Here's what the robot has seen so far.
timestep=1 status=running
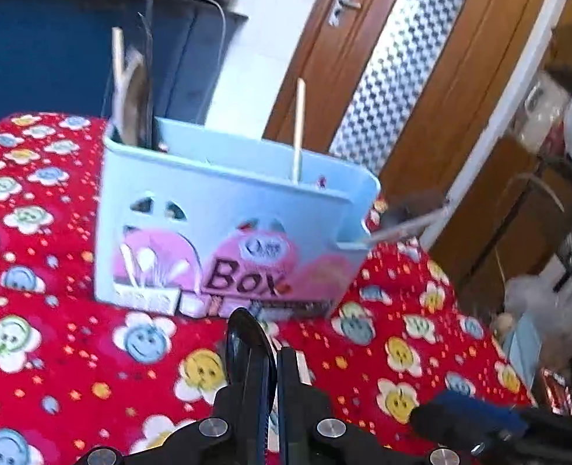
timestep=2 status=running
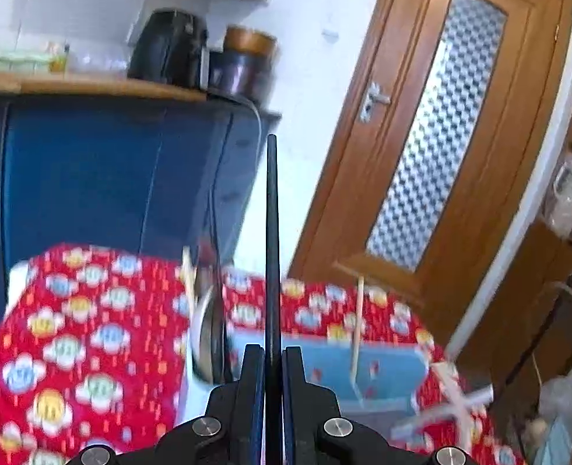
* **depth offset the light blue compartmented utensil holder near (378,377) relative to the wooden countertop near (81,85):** -26.4cm
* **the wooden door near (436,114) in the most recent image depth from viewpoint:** 137.6cm
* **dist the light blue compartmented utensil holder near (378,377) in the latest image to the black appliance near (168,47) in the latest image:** 114.6cm
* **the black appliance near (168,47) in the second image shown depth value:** 103.2cm
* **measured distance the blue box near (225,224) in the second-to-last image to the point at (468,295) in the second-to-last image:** 64.5cm
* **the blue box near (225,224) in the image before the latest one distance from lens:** 20.0cm
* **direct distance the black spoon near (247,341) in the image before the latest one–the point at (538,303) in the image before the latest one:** 59.9cm
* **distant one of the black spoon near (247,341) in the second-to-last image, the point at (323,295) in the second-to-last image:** the point at (323,295) in the second-to-last image
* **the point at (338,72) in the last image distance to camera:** 145.3cm
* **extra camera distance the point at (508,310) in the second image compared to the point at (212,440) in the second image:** 109.3cm
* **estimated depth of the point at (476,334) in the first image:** 33.5cm
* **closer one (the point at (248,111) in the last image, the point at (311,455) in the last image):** the point at (311,455) in the last image
